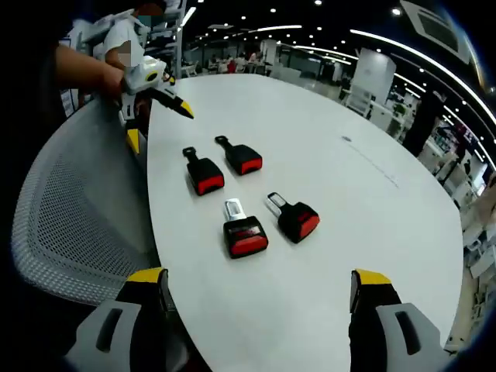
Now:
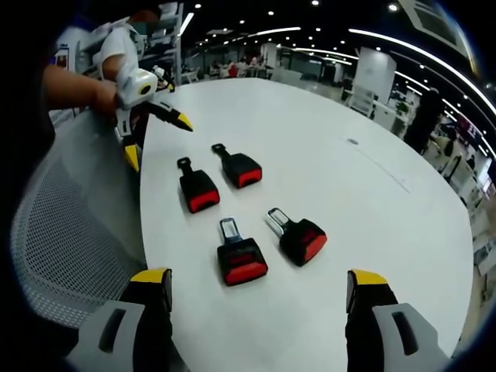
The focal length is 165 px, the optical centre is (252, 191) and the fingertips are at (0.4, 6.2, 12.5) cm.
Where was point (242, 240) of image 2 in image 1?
[245, 218]
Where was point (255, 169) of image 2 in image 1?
[256, 158]
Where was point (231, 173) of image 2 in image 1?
[234, 162]
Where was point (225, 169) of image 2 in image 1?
[228, 158]
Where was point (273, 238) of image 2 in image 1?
[272, 218]
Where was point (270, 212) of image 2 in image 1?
[270, 196]
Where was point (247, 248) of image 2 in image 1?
[250, 224]
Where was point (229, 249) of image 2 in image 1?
[234, 226]
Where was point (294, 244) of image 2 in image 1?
[290, 223]
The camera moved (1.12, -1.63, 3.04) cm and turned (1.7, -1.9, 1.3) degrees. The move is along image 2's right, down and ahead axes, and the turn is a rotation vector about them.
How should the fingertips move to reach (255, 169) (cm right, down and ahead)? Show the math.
Match in image 1: (256, 158)
Lens distortion: small
With the camera's turn undone = (256, 158) rotated by (-1.7, 1.9, -1.3) degrees = (261, 163)
Parallax in x = 261 − 255 = 6 px, too small to triangulate
Estimated depth ≈ 27.7 cm
Right of the camera = (x − centre x) × depth / focal length = (255 − 252) × 27.7 / 165 = 0.5 cm
Down from the camera = (y − centre y) × depth / focal length = (169 − 191) × 27.7 / 165 = -3.7 cm
From the fingertips = (right, down, depth) − fingertips = (0.5, -3.7, 27.7) − (0.4, 6.2, 12.5) = (0.1, -9.9, 15.2) cm
Between the fingers? no
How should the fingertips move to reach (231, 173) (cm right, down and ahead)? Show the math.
Match in image 1: (234, 162)
Lens distortion: small
With the camera's turn undone = (234, 162) rotated by (-1.7, 1.9, -1.3) degrees = (239, 167)
Parallax in x = 239 − 231 = 8 px, too small to triangulate
Estimated depth ≈ 28.0 cm
Right of the camera = (x − centre x) × depth / focal length = (231 − 252) × 28.0 / 165 = -3.6 cm
Down from the camera = (y − centre y) × depth / focal length = (173 − 191) × 28.0 / 165 = -3.1 cm
From the fingertips = (right, down, depth) − fingertips = (-3.6, -3.1, 28.0) − (0.4, 6.2, 12.5) = (-4.0, -9.3, 15.5) cm
Between the fingers? no
